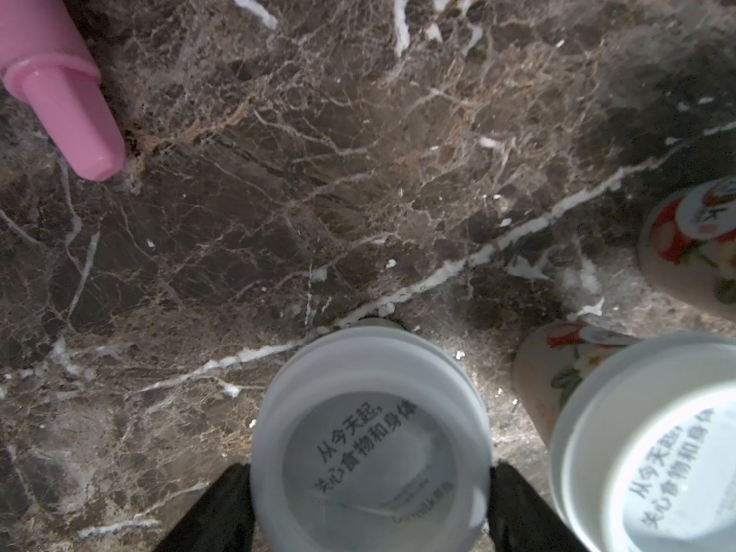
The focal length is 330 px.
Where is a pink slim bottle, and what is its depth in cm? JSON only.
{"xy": [28, 35], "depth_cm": 12.1}
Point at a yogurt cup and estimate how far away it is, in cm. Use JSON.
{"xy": [702, 460], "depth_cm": 9.3}
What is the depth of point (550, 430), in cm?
11.5
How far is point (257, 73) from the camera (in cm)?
14.5
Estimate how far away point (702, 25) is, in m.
0.137
